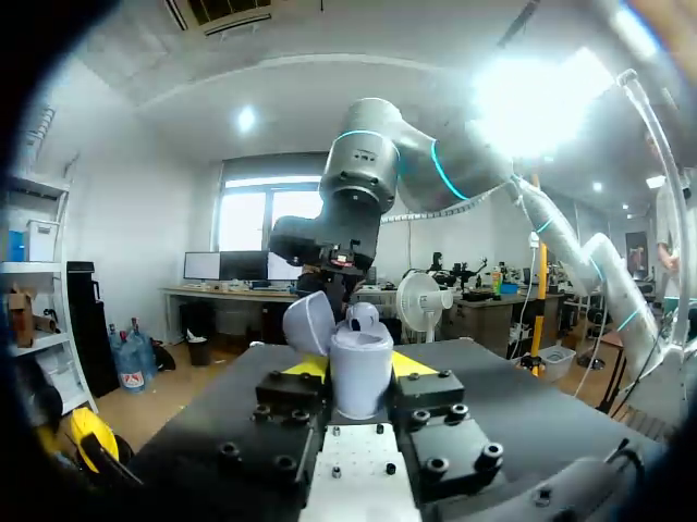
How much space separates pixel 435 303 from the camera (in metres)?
1.098

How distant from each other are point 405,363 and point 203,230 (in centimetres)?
342.7

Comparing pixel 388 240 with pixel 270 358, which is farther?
pixel 388 240

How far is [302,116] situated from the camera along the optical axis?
2047mm

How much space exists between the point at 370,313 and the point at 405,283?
3.690 feet

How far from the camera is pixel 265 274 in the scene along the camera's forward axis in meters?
2.416

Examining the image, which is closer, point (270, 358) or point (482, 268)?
point (270, 358)

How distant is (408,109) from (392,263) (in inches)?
71.81

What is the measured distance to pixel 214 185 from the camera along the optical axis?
2717 mm

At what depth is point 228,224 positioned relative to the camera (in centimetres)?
284.6

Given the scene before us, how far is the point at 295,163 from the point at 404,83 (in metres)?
1.815

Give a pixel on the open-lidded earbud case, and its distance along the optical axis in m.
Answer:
[359, 375], 0.086 m

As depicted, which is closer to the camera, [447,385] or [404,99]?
[447,385]

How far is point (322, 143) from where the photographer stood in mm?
2580

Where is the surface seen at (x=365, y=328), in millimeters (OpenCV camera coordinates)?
(3, 28, 99)

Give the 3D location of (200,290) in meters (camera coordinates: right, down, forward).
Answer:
(-1.612, 0.253, 1.930)

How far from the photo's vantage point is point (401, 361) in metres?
0.104

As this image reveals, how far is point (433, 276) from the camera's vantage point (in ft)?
5.604
